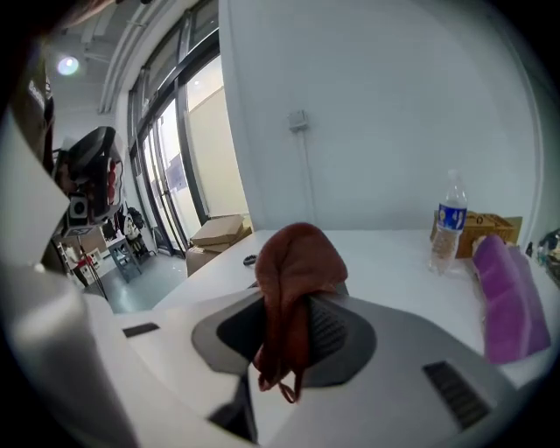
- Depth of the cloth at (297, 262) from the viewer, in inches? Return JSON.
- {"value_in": 3.9}
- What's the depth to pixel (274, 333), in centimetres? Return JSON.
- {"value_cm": 8.3}
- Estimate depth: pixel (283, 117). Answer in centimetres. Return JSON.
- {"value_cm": 51.8}
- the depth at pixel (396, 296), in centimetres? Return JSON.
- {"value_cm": 20.4}
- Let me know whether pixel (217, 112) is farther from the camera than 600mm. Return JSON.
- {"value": true}
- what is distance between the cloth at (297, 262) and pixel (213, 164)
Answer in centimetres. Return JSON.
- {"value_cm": 140.4}
